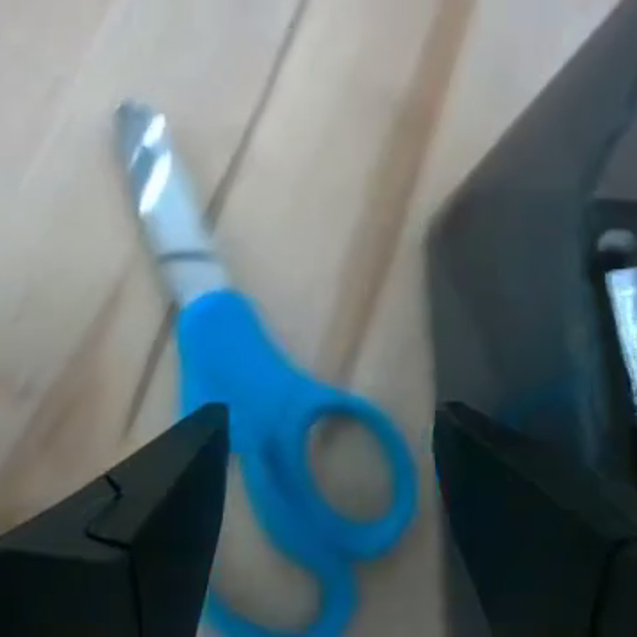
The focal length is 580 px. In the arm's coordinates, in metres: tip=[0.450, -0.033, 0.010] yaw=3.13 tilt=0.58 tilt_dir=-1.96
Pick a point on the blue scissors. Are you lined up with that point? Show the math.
Blue scissors: pixel (237, 372)
Spot straight below the gripper: (307, 425)
Error right in the image ≈ -0.016 m
Error up in the image ≈ 0.012 m
Image right, in the arm's axes = (cos(yaw), sin(yaw)) = (cos(3.13), sin(3.13)) = (-1.000, 0.012)
Image up, in the arm's axes = (-sin(yaw), cos(yaw)) = (-0.012, -1.000)
Move = error right × image right + error up × image up = -0.016 × (-1.000, 0.012) + 0.012 × (-0.012, -1.000) = (0.016, -0.012) m
Target = tip + move = (0.450, -0.033) + (0.016, -0.012) = (0.466, -0.045) m
Distance to move = √(0.016² + (-0.012)²) = 0.02000 m
Lined up (within 0.02 m)? 0.02000 ≥ 0.02, so no
